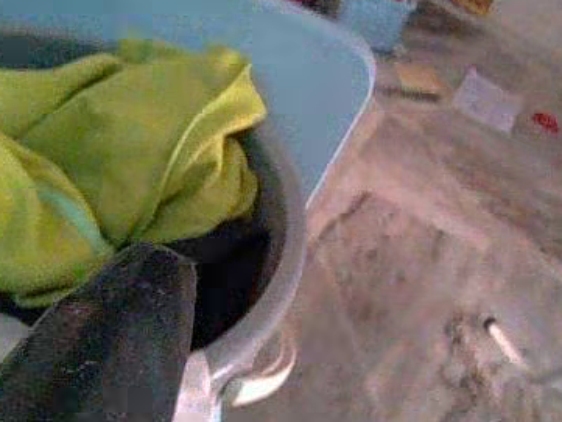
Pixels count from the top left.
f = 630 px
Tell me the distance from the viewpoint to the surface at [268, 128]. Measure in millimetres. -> 434 millimetres
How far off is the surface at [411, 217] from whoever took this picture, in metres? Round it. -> 1.30 metres
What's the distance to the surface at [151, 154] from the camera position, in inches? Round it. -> 15 inches
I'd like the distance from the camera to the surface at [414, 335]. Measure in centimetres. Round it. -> 108 centimetres
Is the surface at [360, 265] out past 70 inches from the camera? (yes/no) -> no
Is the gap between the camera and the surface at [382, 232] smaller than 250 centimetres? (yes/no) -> yes
